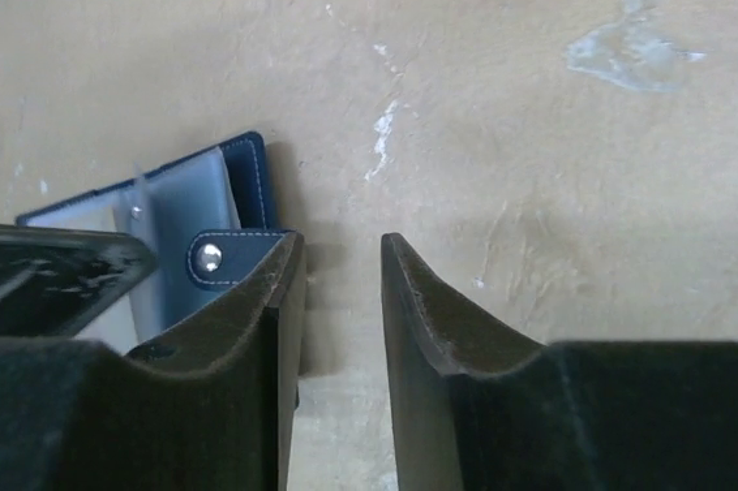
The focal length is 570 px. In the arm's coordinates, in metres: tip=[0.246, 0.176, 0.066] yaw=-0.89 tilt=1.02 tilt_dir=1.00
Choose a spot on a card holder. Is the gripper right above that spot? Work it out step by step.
Card holder: at (193, 207)
Spot straight below the gripper: (415, 237)
Gap right in the picture ≈ -0.086 m
Gap up in the picture ≈ 0.010 m
Picture right, in the arm's axes = (cos(yaw), sin(yaw)) = (cos(-0.89), sin(-0.89)) = (0.629, -0.777)
Picture up, in the arm's axes = (-sin(yaw), cos(yaw)) = (0.777, 0.629)
Move = gap right · picture right + gap up · picture up = -0.086 · (0.629, -0.777) + 0.010 · (0.777, 0.629) = (-0.046, 0.073) m
Target = tip + move = (0.246, 0.176) + (-0.046, 0.073) = (0.200, 0.249) m
Length of the move = √((-0.046)² + 0.073²) = 0.086 m
Lined up (within 0.02 m)? 0.086 ≥ 0.02, so no
